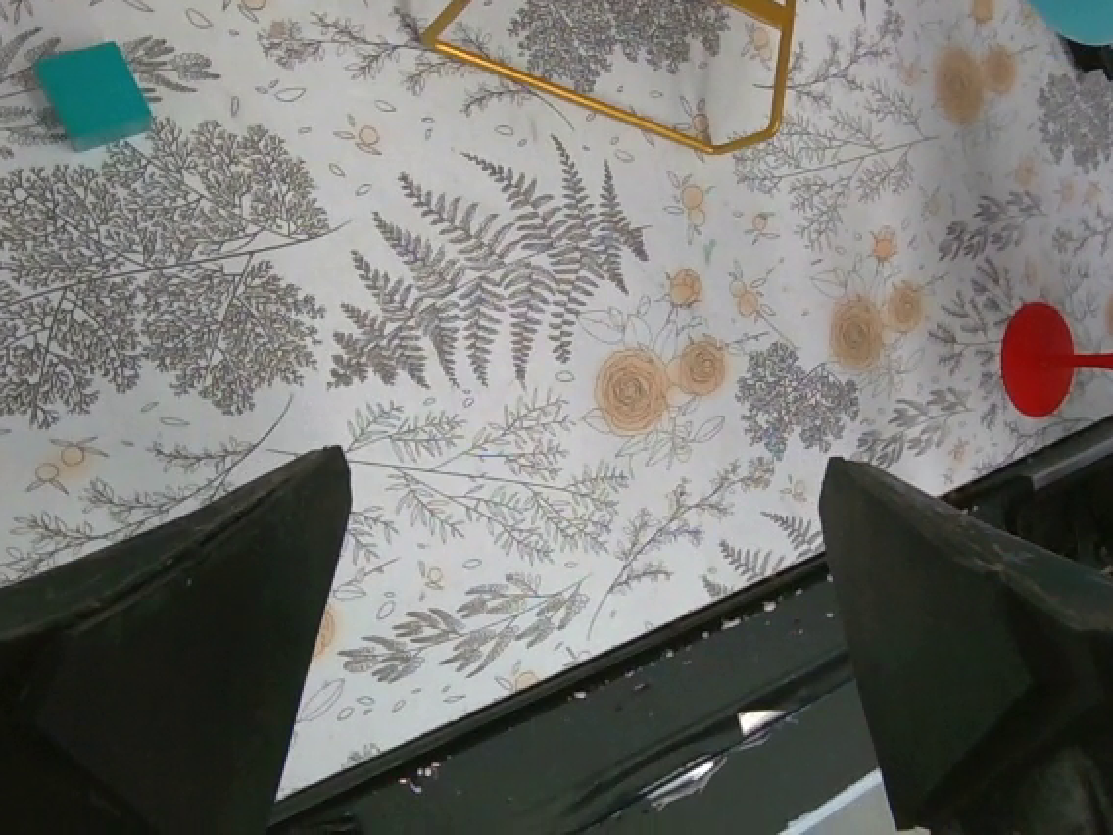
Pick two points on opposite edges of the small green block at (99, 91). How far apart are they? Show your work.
Physical span: about 2.6 cm
Edge pixels: (57, 113), (132, 75)
Span in pixels = sqrt((132 - 57)^2 + (113 - 75)^2) = 84 px
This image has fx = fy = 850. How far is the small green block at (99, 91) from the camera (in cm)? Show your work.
Depth = focal length * physical span / span in pixels = 850 * 2.6 / 84 = 26.3 cm
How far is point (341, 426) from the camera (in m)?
0.33
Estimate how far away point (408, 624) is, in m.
0.34
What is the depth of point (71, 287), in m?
0.28
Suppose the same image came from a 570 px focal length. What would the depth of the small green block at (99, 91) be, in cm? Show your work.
Depth = focal length * physical span / span in pixels = 570 * 2.6 / 84 = 17.6 cm
